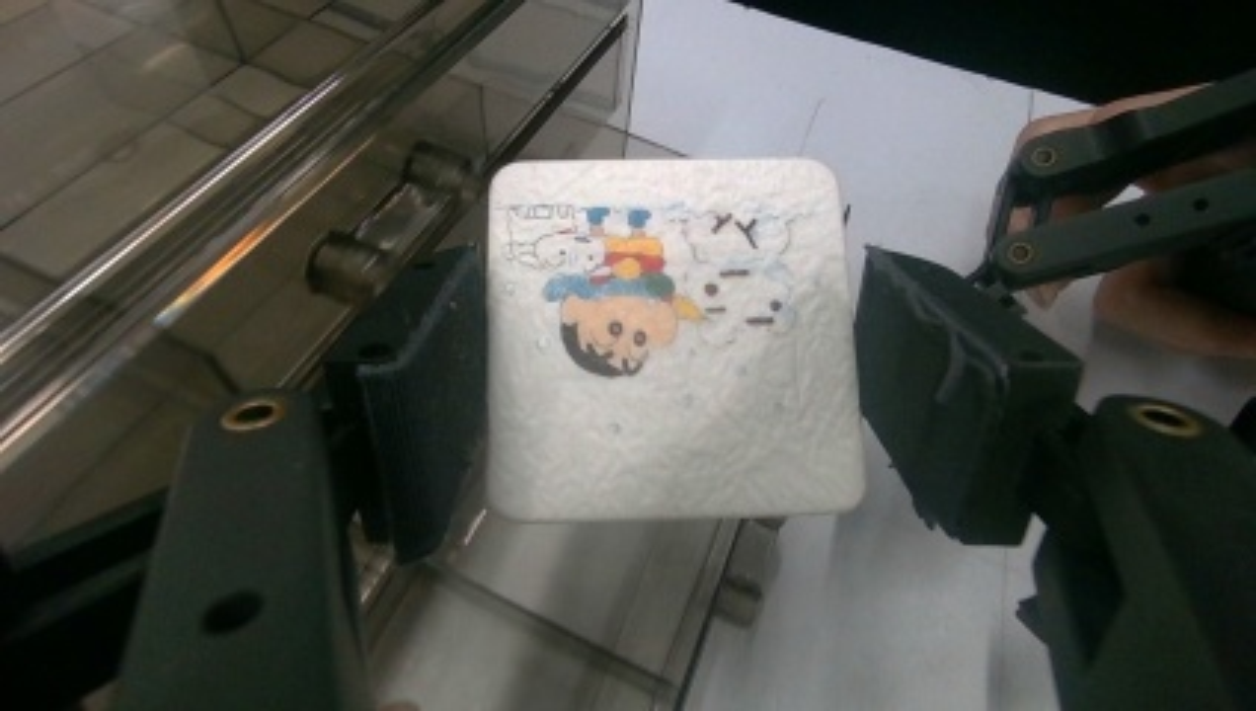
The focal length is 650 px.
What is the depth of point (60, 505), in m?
0.076
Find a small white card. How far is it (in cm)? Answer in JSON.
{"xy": [673, 389], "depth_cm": 9.4}
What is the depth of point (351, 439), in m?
0.071
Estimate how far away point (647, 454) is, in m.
0.093
